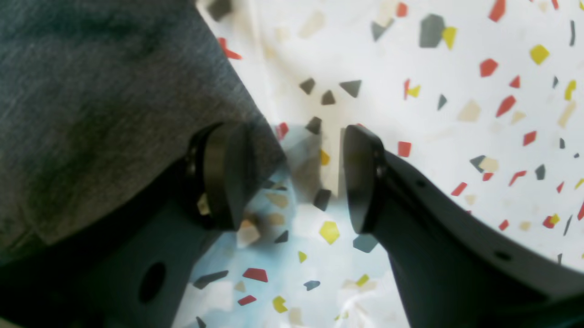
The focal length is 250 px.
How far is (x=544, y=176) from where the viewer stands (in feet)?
0.48

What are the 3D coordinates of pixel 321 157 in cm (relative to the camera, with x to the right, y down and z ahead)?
(1.4, -0.3, 12.4)

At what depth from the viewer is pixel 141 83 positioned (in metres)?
0.10

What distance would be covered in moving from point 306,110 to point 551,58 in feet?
0.42

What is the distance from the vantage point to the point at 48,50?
96 mm

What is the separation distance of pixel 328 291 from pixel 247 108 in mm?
115

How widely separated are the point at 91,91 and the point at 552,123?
22.8 centimetres

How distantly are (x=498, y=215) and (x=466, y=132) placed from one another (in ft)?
0.20

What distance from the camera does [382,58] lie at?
113 mm

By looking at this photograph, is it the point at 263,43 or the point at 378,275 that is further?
the point at 378,275

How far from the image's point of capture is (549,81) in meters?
0.13

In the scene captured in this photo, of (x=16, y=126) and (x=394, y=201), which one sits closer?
(x=394, y=201)

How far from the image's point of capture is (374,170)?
0.264 feet

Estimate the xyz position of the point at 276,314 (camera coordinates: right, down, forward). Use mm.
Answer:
(-9, 90, 149)

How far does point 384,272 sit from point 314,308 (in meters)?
0.05

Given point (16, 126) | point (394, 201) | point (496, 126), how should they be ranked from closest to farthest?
point (394, 201), point (16, 126), point (496, 126)

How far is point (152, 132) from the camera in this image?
0.359 ft

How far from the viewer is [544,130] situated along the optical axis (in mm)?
136

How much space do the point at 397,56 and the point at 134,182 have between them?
0.438 ft

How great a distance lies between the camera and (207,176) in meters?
0.08

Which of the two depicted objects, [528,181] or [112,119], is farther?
[528,181]

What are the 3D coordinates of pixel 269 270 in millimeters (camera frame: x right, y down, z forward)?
(-13, 60, 140)

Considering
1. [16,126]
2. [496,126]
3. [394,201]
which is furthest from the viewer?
[496,126]
